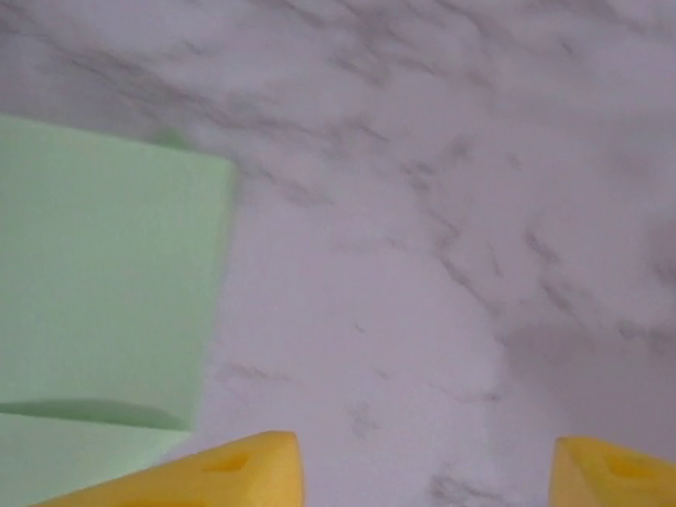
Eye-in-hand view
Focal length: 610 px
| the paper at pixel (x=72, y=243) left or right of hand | left |
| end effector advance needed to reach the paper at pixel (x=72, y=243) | 13.1 centimetres |
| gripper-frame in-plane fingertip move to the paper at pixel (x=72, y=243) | 13.2 centimetres left / 2.8 centimetres down |
